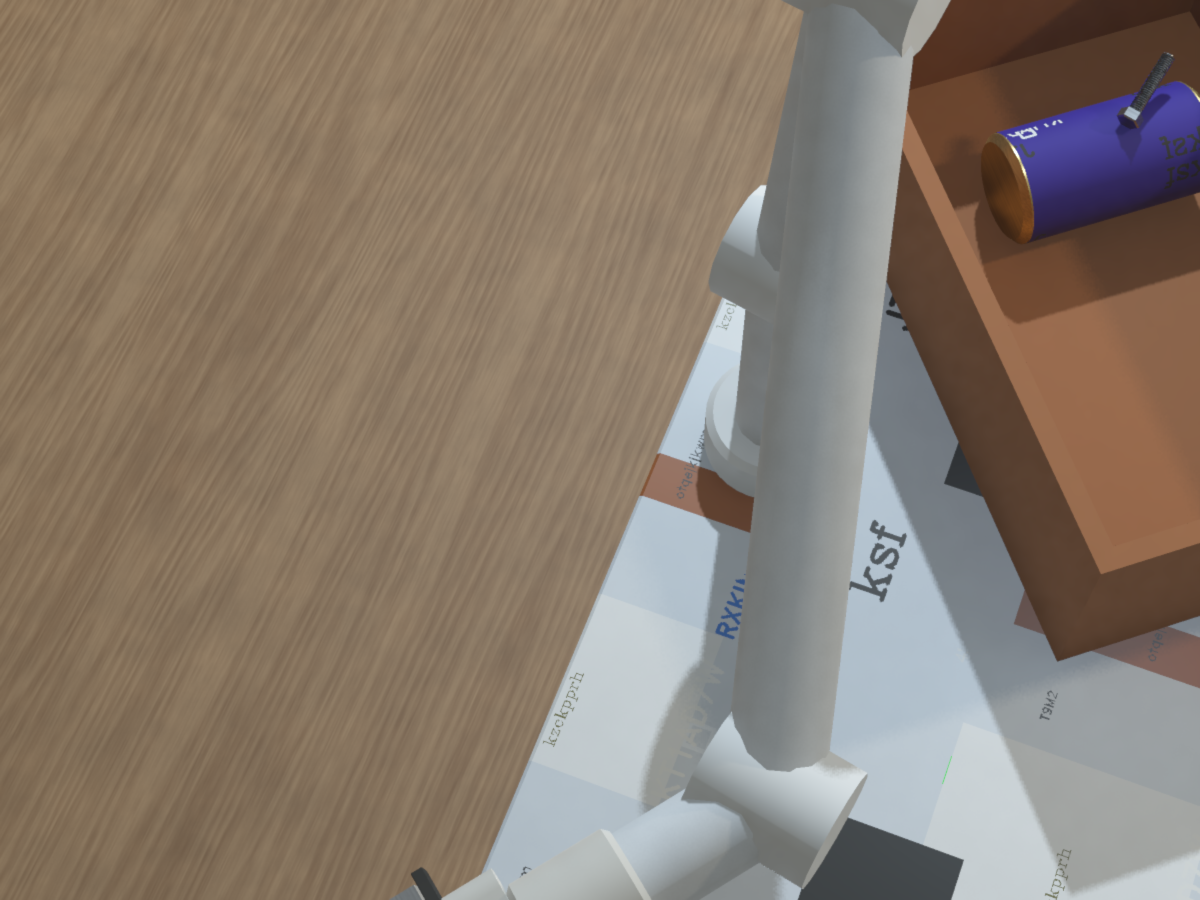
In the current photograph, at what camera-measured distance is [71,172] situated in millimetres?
2195

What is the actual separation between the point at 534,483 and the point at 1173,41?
0.859 m

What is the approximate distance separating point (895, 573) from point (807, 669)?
0.272 meters

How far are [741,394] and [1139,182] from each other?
0.273m

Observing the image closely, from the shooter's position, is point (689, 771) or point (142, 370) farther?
point (142, 370)

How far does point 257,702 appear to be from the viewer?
76.49 inches

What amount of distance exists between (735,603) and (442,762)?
79.0cm

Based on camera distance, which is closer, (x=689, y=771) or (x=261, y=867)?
(x=689, y=771)

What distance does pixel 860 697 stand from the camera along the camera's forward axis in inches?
45.48

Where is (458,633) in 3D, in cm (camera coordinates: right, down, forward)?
(-12.8, 16.6, 197.0)

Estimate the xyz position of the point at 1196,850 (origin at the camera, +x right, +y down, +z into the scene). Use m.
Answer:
(0.306, 0.206, 1.117)

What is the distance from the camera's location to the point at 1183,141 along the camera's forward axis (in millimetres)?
1233

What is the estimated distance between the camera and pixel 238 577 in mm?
1997

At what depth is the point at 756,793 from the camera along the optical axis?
932mm

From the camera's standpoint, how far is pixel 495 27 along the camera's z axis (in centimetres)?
226.9

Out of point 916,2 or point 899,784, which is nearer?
point 916,2

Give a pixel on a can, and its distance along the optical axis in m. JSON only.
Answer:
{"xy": [1092, 164], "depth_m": 1.226}

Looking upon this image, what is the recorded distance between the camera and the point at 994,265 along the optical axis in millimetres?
1269
